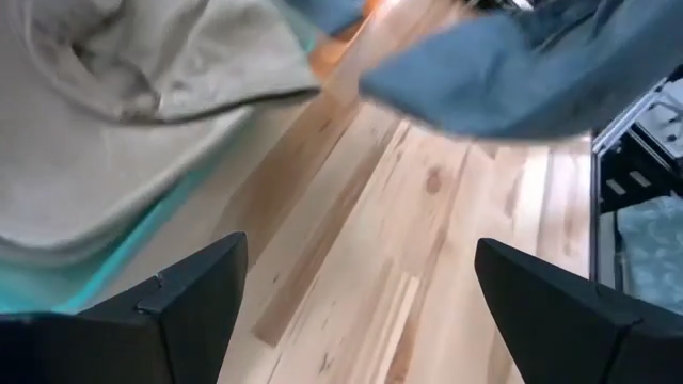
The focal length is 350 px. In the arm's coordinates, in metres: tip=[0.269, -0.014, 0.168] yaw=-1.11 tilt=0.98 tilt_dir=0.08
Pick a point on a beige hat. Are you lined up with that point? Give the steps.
Beige hat: at (139, 96)
Where the gripper would land if lowered straight down: (245, 330)
Gap right in the image ≈ -0.100 m
Gap up in the image ≈ 0.131 m
Image right, in the arm's axes = (cos(yaw), sin(yaw)) = (cos(-1.11), sin(-1.11)) = (0.445, -0.896)
Image up, in the arm's axes = (-sin(yaw), cos(yaw)) = (0.896, 0.445)
Move = gap right * image right + gap up * image up = -0.100 * (0.445, -0.896) + 0.131 * (0.896, 0.445) = (0.073, 0.148) m
New position = tip + move = (0.269, -0.014) + (0.073, 0.148) = (0.342, 0.134) m
Length of the move = sqrt(0.073^2 + 0.148^2) = 0.165 m
Lined up (within 0.02 m)? 0.165 >= 0.02, so no
